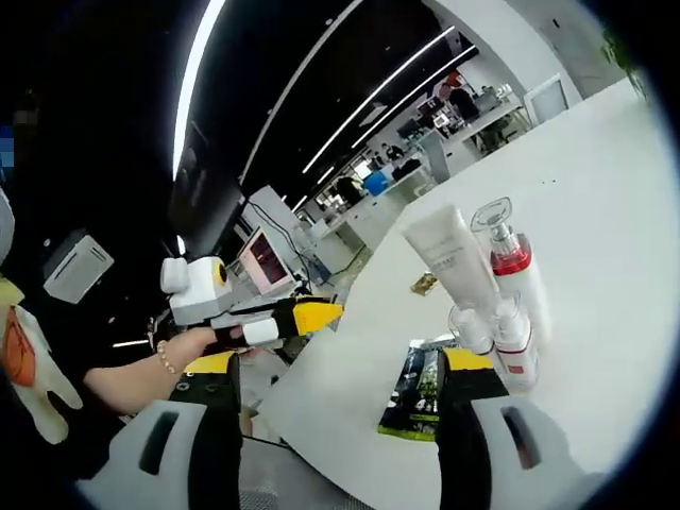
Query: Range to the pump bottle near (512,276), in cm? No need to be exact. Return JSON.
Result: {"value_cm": 14}
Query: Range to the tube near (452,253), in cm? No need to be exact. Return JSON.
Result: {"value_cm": 18}
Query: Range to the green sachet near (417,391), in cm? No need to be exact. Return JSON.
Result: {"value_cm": 24}
